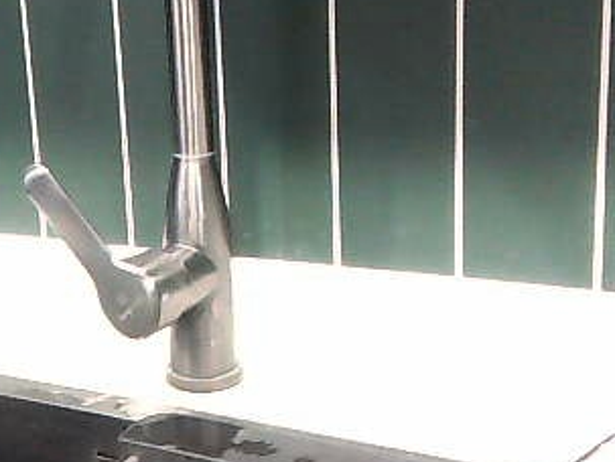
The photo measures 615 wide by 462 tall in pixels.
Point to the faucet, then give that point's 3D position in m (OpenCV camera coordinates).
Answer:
[185, 165], at (-0.070, -0.038, 0.530)

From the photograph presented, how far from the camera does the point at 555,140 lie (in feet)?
1.777

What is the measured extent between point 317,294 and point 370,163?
0.093 metres

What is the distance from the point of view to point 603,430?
20.30 inches

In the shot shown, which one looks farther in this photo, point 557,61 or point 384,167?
point 384,167

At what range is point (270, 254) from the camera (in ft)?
2.048

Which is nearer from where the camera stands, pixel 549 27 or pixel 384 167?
pixel 549 27

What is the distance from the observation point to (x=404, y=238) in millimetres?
588

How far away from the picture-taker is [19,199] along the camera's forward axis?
68.9 centimetres

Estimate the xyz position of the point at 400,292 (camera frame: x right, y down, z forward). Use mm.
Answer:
(57, 38, 584)

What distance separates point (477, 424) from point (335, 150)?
18.4 centimetres

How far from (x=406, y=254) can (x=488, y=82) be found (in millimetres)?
118

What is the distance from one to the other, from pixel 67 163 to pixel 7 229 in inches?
3.30

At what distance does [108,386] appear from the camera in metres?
0.570

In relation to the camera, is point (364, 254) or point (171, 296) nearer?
point (171, 296)

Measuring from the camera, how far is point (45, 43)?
25.39 inches

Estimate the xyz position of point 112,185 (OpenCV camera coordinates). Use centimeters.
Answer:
(-14.1, -3.3, 65.6)

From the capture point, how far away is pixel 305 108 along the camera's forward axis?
0.587 meters
